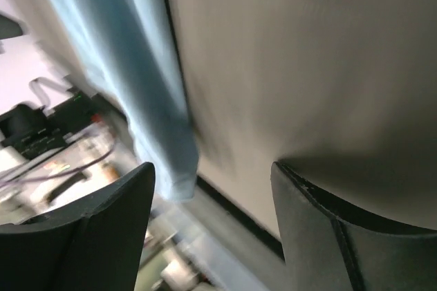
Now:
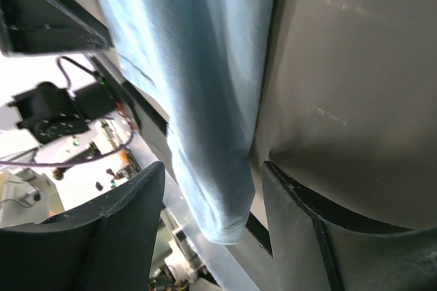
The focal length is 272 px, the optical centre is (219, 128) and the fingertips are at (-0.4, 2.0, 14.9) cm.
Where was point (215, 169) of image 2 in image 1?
[162, 139]
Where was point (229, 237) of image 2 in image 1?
[182, 193]
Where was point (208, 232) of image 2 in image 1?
[167, 192]
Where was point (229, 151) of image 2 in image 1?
[171, 122]
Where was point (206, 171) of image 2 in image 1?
[156, 142]
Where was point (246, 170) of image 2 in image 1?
[188, 134]
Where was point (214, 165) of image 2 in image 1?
[161, 136]
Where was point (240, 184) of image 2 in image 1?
[185, 146]
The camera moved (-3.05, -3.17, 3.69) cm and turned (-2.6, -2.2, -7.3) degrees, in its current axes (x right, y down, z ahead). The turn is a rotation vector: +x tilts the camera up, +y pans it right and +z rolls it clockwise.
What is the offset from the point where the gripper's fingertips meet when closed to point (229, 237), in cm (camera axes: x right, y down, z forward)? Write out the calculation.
Same point in image 1: (182, 193)
Lens distortion: small
With the camera's turn undone = (182, 193) rotated by (2.6, 2.2, 7.3) degrees = (186, 175)
Parallax in y = 175 - 237 = -62 px
Pixels from centre = 175 - 128 = 47 px
Depth = (focal length × move down - pixels from centre × move ahead) / parallax = (272 × (-3.17) - 47 × 3.69) / (-62) = (-862.24 - 173.43) / (-62) = -1035.67 / (-62) = 16.7 cm
Right of the camera = (x - centre x) × depth / focal length = (229 - 219) × 16.7 / 272 = 0.6 cm
Down from the camera = (y - centre y) × depth / focal length = (237 - 128) × 16.7 / 272 = 6.7 cm
From the fingertips = (right, down, depth) - fingertips = (0.6, 6.7, 16.7) - (-0.4, 2.0, 14.9) = (1.0, 4.7, 1.8) cm
Between the fingers? no
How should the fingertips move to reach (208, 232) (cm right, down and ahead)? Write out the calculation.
Same point in image 1: (167, 192)
Lens distortion: small
With the camera's turn undone = (167, 192) rotated by (2.6, 2.2, 7.3) degrees = (171, 172)
Parallax in y = 172 - 232 = -60 px
Pixels from centre = 172 - 128 = 44 px
Depth = (focal length × move down - pixels from centre × move ahead) / parallax = (272 × (-3.17) - 44 × 3.69) / (-60) = (-862.24 - 162.36) / (-60) = -1024.6 / (-60) = 17.1 cm
Right of the camera = (x - centre x) × depth / focal length = (208 - 219) × 17.1 / 272 = -0.7 cm
Down from the camera = (y - centre y) × depth / focal length = (232 - 128) × 17.1 / 272 = 6.5 cm
From the fingertips = (right, down, depth) - fingertips = (-0.7, 6.5, 17.1) - (-0.4, 2.0, 14.9) = (-0.3, 4.5, 2.2) cm
Between the fingers? no
